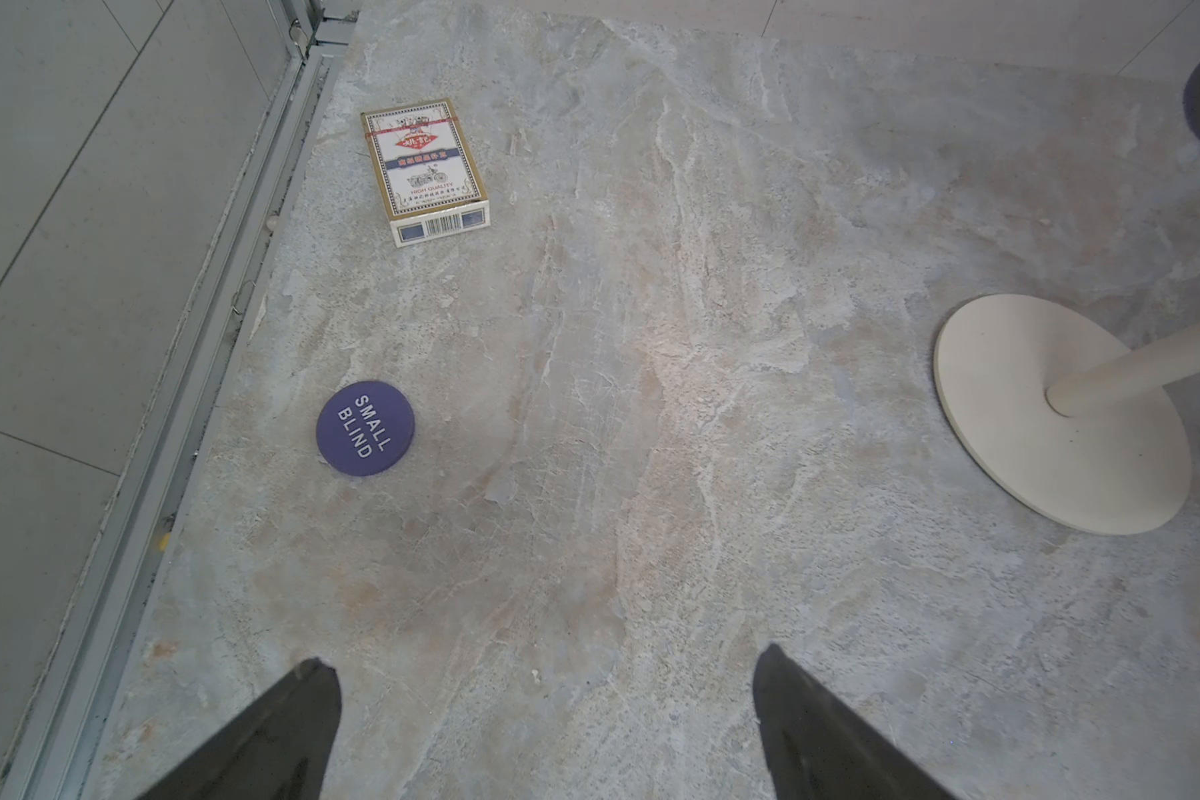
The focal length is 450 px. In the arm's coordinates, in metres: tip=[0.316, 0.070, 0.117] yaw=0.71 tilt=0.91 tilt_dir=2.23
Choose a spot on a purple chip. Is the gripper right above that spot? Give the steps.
Purple chip: pixel (364, 428)
Going straight down, the gripper lands at: (534, 657)
Offset right in the picture ≈ -0.085 m
Offset up in the picture ≈ 0.096 m
Picture right, in the arm's axes = (cos(yaw), sin(yaw)) = (cos(0.71), sin(0.71)) = (0.758, 0.652)
Picture up, in the arm's axes = (-sin(yaw), cos(yaw)) = (-0.652, 0.758)
Move = offset right × picture right + offset up × picture up = -0.085 × (0.758, 0.652) + 0.096 × (-0.652, 0.758) = (-0.127, 0.017) m
Target = tip + move = (0.316, 0.070) + (-0.127, 0.017) = (0.189, 0.087) m
Distance to move = √((-0.127)² + 0.017²) = 0.128 m
Lined up (within 0.02 m)? 0.128 ≥ 0.02, so no
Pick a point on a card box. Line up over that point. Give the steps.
Card box: pixel (425, 169)
Going straight down, the gripper lands at: (534, 657)
Offset right in the picture ≈ -0.068 m
Offset up in the picture ≈ 0.246 m
Picture right, in the arm's axes = (cos(yaw), sin(yaw)) = (cos(0.71), sin(0.71)) = (0.758, 0.652)
Picture up, in the arm's axes = (-sin(yaw), cos(yaw)) = (-0.652, 0.758)
Move = offset right × picture right + offset up × picture up = -0.068 × (0.758, 0.652) + 0.246 × (-0.652, 0.758) = (-0.212, 0.142) m
Target = tip + move = (0.316, 0.070) + (-0.212, 0.142) = (0.104, 0.212) m
Distance to move = √((-0.212)² + 0.142²) = 0.255 m
Lined up before moving (within 0.02 m)? 0.255 ≥ 0.02, so no
